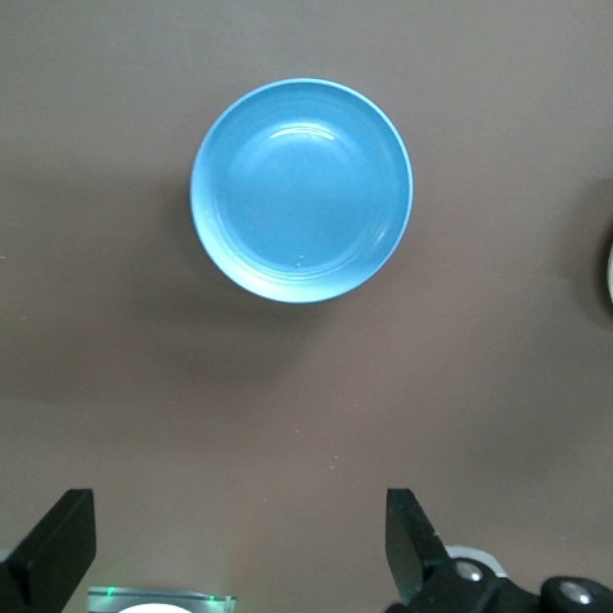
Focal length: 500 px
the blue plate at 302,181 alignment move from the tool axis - Right: 35 millimeters and up: 155 millimeters.
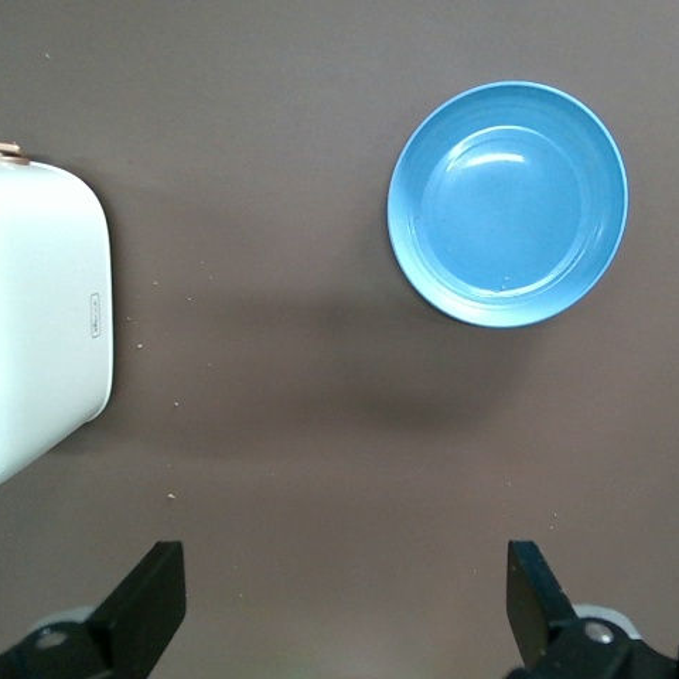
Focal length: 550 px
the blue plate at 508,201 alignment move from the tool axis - Right: 117 millimeters and up: 158 millimeters.
